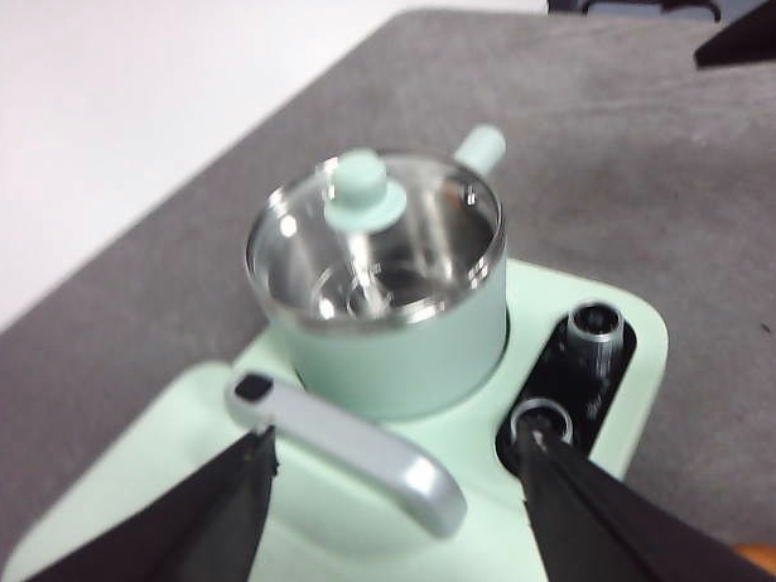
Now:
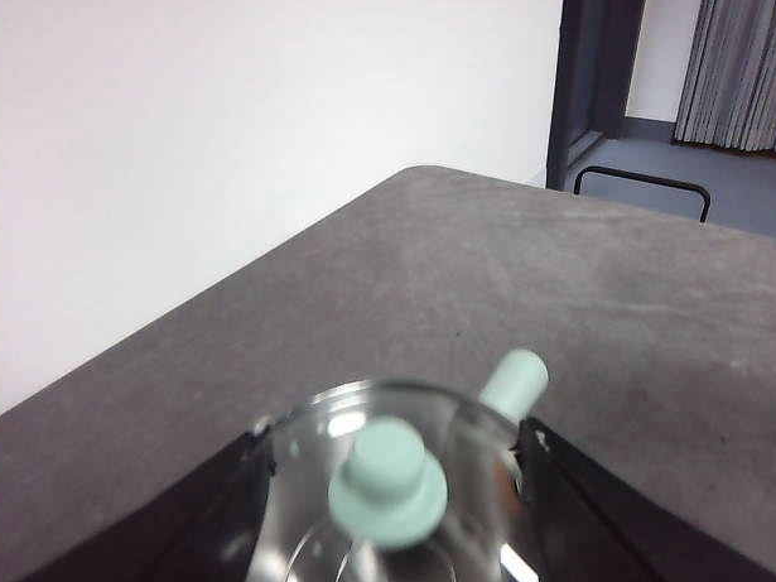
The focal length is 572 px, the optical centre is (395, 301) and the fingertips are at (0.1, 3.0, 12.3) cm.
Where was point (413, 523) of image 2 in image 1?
[382, 216]
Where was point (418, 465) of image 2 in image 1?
[380, 177]
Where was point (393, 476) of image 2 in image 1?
[362, 184]
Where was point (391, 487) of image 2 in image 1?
[361, 191]
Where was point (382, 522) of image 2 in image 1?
[360, 218]
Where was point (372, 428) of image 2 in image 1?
[348, 159]
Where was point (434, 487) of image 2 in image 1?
[396, 197]
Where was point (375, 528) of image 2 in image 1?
[356, 223]
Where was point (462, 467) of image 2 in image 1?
[430, 207]
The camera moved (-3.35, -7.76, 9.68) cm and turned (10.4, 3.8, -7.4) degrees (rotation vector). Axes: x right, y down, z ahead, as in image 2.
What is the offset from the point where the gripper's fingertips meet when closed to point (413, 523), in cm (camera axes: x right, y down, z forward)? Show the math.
In image 1: (382, 216)
Lens distortion: small
Corrected for the turn = (382, 216) rotated by (-10.4, -3.8, 7.4) degrees = (349, 317)
Parallax in y = 317 - 523 = -206 px
Pixels from centre = 317 - 301 = 16 px
Depth = (focal length * move down - pixels from centre * move ahead) / parallax = (572 * (-7.76) - 16 * 9.68) / (-206) = (-4438.72 - 154.88) / (-206) = -4593.6 / (-206) = 22.3 cm
Right of the camera = (x - centre x) * depth / focal length = (413 - 395) * 22.3 / 572 = 0.7 cm
Down from the camera = (y - centre y) * depth / focal length = (523 - 301) * 22.3 / 572 = 8.7 cm
From the fingertips = (right, down, depth) - fingertips = (0.7, 8.7, 22.3) - (0.1, 3.0, 12.3) = (0.6, 5.7, 10.0) cm
Between the fingers? no
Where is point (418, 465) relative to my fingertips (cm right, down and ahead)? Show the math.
In image 1: (380, 177)
Lens distortion: small
Corrected for the turn = (380, 177) rotated by (-10.4, -3.8, 7.4) degrees = (352, 279)
Parallax in y = 279 - 465 = -186 px
Pixels from centre = 279 - 301 = -22 px
Depth = (focal length * move down - pixels from centre * move ahead) / parallax = (572 * (-7.76) - (-22) * 9.68) / (-186) = (-4438.72 - (-212.96)) / (-186) = -4225.76 / (-186) = 22.7 cm
Right of the camera = (x - centre x) * depth / focal length = (418 - 395) * 22.7 / 572 = 0.9 cm
Down from the camera = (y - centre y) * depth / focal length = (465 - 301) * 22.7 / 572 = 6.5 cm
From the fingertips = (right, down, depth) - fingertips = (0.9, 6.5, 22.7) - (0.1, 3.0, 12.3) = (0.8, 3.5, 10.4) cm
Between the fingers? no
